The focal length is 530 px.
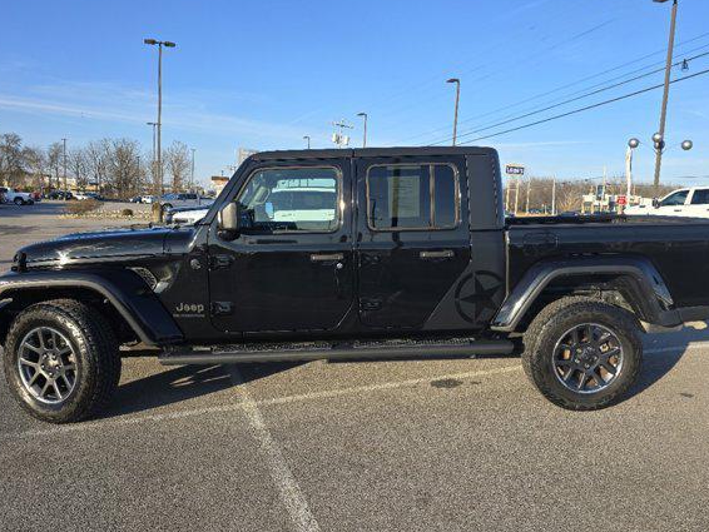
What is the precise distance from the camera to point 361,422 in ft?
12.5

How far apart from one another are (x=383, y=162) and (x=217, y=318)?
67.9 inches

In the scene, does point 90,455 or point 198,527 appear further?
point 90,455

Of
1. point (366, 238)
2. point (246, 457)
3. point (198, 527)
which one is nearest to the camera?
point (198, 527)

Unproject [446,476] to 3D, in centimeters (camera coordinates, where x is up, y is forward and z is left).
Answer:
(-122, 308, -53)

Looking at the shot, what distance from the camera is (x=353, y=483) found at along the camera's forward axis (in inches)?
118

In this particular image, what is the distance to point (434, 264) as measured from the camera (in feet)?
13.0

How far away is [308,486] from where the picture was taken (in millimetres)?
2987

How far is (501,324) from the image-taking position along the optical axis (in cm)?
402

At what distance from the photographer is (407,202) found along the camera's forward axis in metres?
4.06

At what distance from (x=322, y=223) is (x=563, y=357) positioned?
2.11 meters

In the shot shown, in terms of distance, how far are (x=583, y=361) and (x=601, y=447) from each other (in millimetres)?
773

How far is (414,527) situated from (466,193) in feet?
7.93

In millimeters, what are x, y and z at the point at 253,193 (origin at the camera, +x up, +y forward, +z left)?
(555, 4050, 769)

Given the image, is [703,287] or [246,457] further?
[703,287]

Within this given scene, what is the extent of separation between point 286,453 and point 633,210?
20002 mm

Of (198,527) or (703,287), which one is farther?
(703,287)

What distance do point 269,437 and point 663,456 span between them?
2.51 meters

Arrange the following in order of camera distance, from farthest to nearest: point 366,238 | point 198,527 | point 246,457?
point 366,238, point 246,457, point 198,527

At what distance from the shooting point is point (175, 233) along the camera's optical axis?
3.99 metres

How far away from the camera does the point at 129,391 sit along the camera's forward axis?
4.45 metres

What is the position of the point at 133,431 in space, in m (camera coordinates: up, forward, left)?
(-1.14, 3.67, 1.52)

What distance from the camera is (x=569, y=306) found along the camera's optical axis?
403 centimetres
